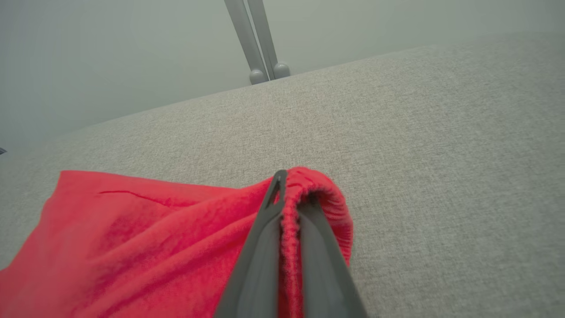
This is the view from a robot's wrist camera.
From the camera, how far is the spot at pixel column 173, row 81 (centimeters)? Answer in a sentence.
The distance from the camera to the spot at pixel column 173, row 81 is 57.2 centimeters.
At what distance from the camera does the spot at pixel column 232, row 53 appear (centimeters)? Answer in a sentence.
Along the camera's viewing axis, the spot at pixel column 232, row 53 is 52.6 centimeters out.
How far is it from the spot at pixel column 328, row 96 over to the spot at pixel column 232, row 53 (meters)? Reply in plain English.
Straight-line distance, the spot at pixel column 328, row 96 to the spot at pixel column 232, row 53: 0.387 meters.
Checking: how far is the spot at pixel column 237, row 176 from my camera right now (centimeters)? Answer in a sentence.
Looking through the camera, the spot at pixel column 237, row 176 is about 18.8 centimeters away.
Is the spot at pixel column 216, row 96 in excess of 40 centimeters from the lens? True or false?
False
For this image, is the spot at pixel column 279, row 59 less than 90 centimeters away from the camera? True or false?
True
